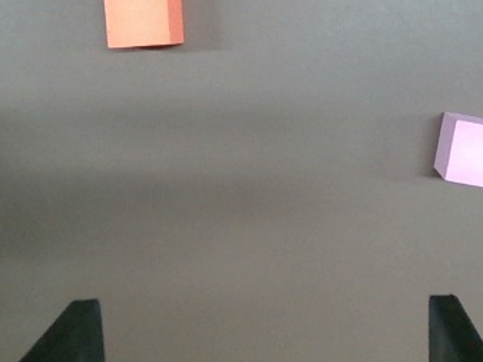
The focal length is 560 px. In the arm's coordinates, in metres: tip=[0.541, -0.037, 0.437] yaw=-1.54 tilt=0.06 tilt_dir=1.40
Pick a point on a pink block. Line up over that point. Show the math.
Pink block: at (475, 145)
Going straight down, the gripper lands at: (312, 114)
Error right in the image ≈ 0.159 m
Error up in the image ≈ -0.024 m
Image right, in the arm's axes = (cos(yaw), sin(yaw)) = (cos(-1.54), sin(-1.54)) = (0.031, -1.000)
Image up, in the arm's axes = (-sin(yaw), cos(yaw)) = (1.000, 0.031)
Move = error right * image right + error up * image up = 0.159 * (0.031, -1.000) + (-0.024) * (1.000, 0.031) = (-0.019, -0.160) m
Target = tip + move = (0.541, -0.037) + (-0.019, -0.160) = (0.522, -0.197) m
Length of the move = sqrt((-0.019)^2 + (-0.160)^2) = 0.161 m
Lined up before the move (within 0.02 m)? 0.161 >= 0.02, so no
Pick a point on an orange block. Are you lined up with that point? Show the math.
Orange block: at (144, 13)
Going straight down, the gripper lands at: (312, 114)
Error right in the image ≈ -0.161 m
Error up in the image ≈ 0.106 m
Image right, in the arm's axes = (cos(yaw), sin(yaw)) = (cos(-1.54), sin(-1.54)) = (0.031, -1.000)
Image up, in the arm's axes = (-sin(yaw), cos(yaw)) = (1.000, 0.031)
Move = error right * image right + error up * image up = -0.161 * (0.031, -1.000) + 0.106 * (1.000, 0.031) = (0.101, 0.164) m
Target = tip + move = (0.541, -0.037) + (0.101, 0.164) = (0.642, 0.127) m
Length of the move = sqrt(0.101^2 + 0.164^2) = 0.193 m
Lined up (within 0.02 m)? 0.193 >= 0.02, so no
